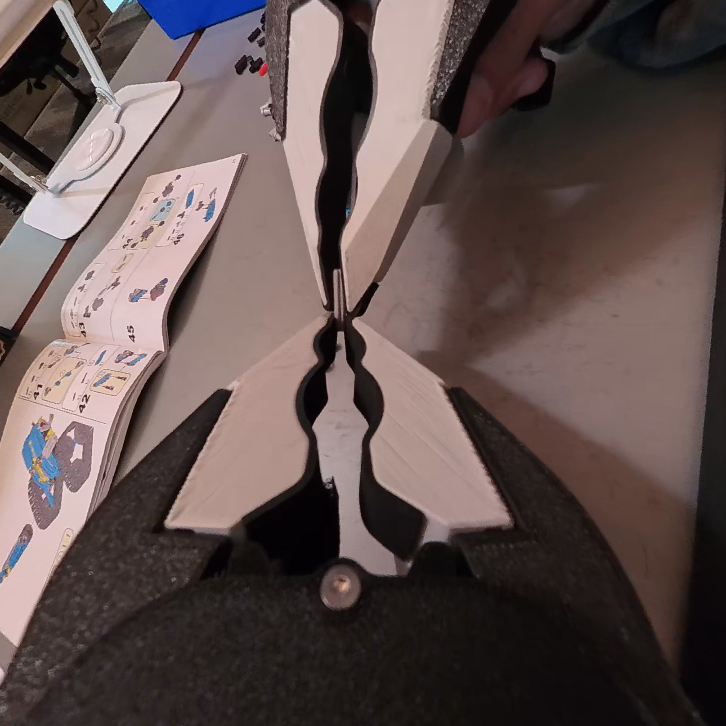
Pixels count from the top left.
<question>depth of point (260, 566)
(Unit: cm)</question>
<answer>Maybe 5.7 cm.</answer>
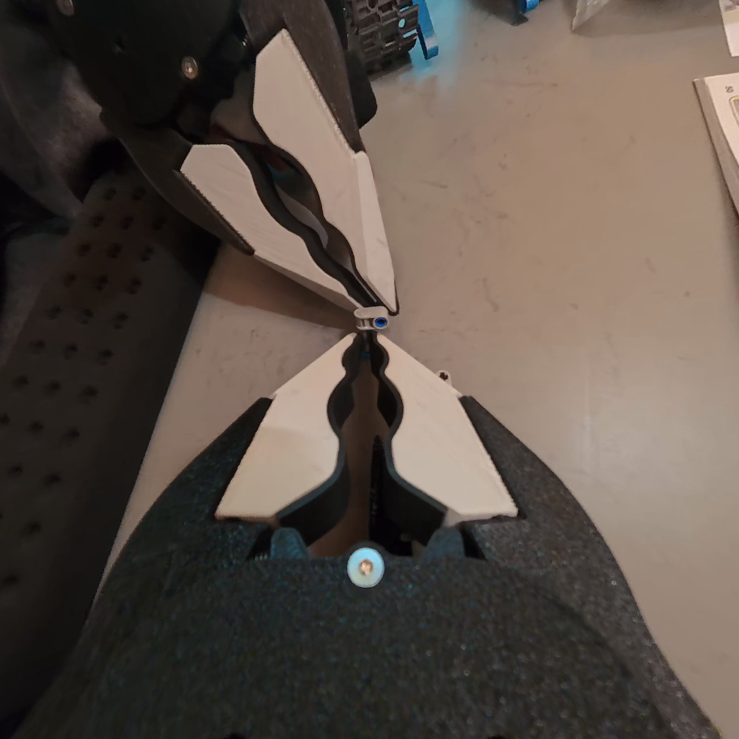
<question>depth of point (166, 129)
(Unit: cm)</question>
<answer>Maybe 11.9 cm.</answer>
